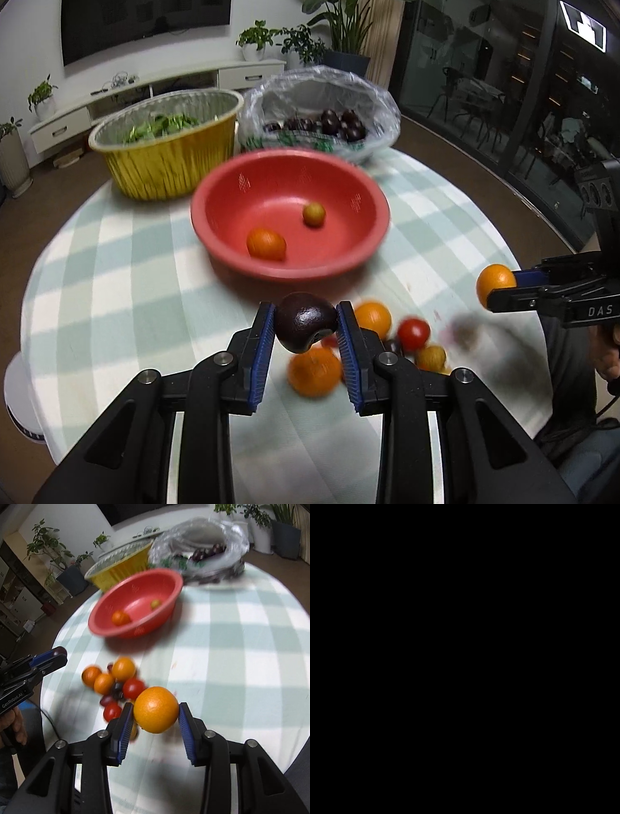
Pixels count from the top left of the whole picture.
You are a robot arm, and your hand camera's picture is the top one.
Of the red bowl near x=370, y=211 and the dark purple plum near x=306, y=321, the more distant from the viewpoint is the red bowl.
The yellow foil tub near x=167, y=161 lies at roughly 0.26 m from the camera.
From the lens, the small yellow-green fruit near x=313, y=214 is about 0.29 m away.
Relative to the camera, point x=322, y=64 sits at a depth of 1.71 m.
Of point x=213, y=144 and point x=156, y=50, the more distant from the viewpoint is point x=156, y=50.
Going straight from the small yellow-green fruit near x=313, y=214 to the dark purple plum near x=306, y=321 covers 0.19 m.
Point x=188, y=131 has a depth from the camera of 0.24 m.
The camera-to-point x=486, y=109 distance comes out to 1.72 m.
